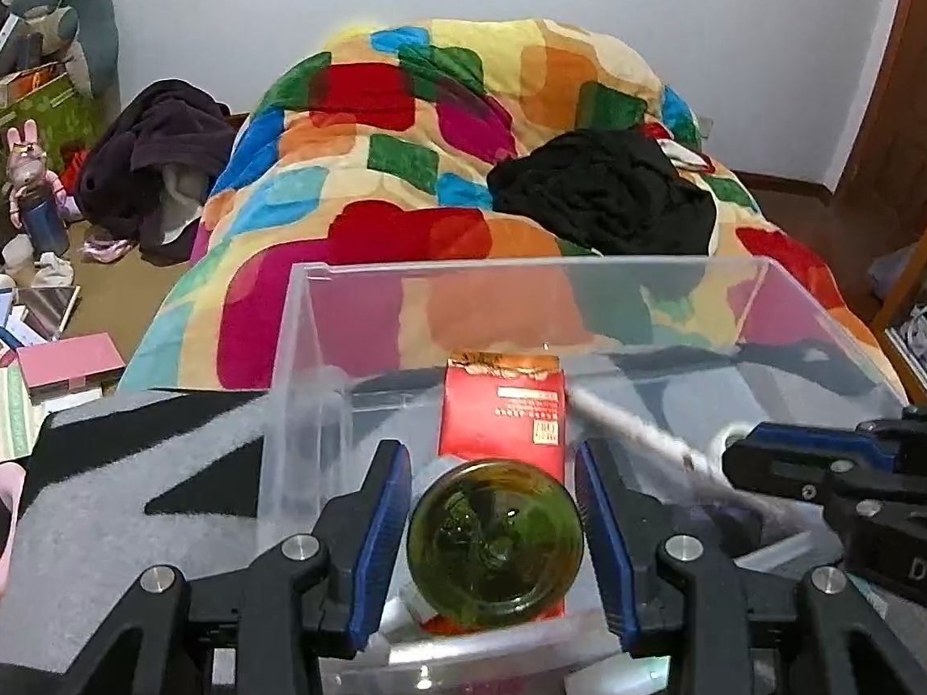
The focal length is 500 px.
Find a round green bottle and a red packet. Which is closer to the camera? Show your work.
Round green bottle: at (495, 543), depth: about 9.9 cm
Red packet: at (503, 409), depth: about 21.5 cm
Depths: 9.9 < 21.5
Answer: round green bottle
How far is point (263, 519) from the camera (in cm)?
10.9
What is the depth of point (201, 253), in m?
0.583
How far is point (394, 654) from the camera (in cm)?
9.0
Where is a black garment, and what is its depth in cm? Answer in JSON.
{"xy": [603, 191], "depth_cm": 62.5}
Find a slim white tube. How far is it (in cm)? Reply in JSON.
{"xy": [627, 434], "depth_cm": 22.5}
